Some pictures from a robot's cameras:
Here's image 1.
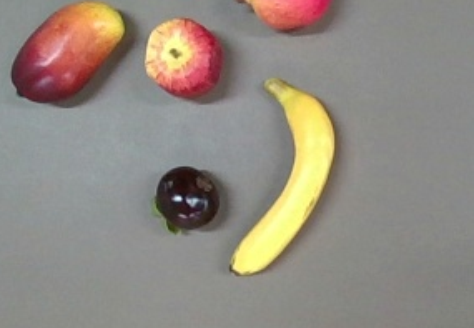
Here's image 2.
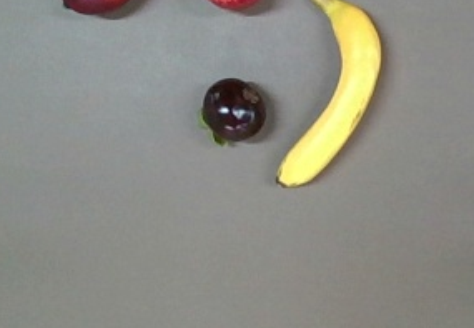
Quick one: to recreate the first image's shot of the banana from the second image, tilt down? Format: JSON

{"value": "no"}

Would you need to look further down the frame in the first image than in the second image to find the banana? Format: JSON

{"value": "yes"}

